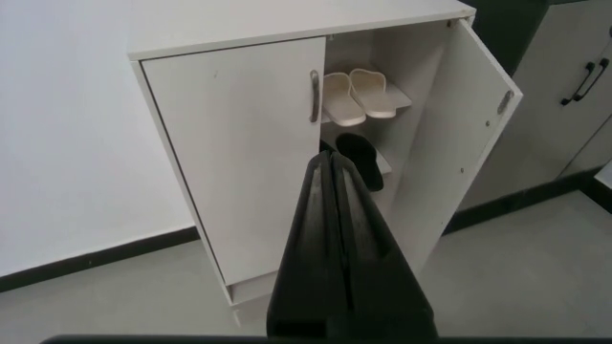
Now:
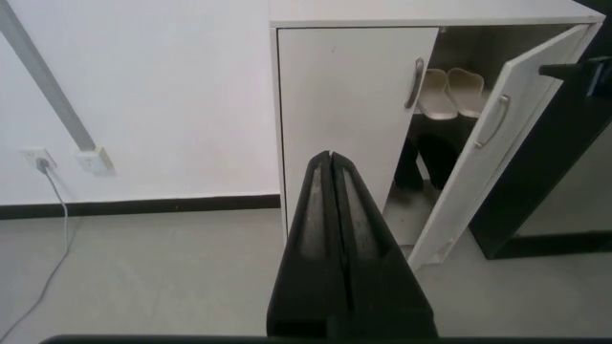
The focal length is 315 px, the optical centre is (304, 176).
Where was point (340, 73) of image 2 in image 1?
[230, 97]
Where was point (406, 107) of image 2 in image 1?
[312, 121]
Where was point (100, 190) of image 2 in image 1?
out of view
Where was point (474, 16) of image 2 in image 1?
[359, 21]
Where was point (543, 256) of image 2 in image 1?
[470, 228]
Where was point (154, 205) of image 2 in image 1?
[60, 267]
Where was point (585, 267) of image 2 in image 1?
[504, 229]
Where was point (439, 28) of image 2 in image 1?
[326, 36]
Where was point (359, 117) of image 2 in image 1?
[264, 139]
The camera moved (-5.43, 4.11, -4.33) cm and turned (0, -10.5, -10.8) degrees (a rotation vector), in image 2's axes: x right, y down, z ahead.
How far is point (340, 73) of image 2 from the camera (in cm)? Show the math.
In image 1: (230, 97)
Lens distortion: small
Corrected for the turn = (230, 97) rotated by (0, 10.5, 10.8) degrees = (304, 92)
Parallax in x = 304 - 340 = -36 px
Pixels from centre = 304 - 304 = 0 px
Depth = (focal length * move right - pixels from centre * move ahead) / parallax = (315 * (-5.43) - 0 * (-4.33)) / (-36) = (-1710.45 - 0) / (-36) = -1710.45 / (-36) = 47.5 cm
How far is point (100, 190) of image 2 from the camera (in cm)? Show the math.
In image 1: out of view, so can't triangulate
Depth by eye ~ 98.6 cm
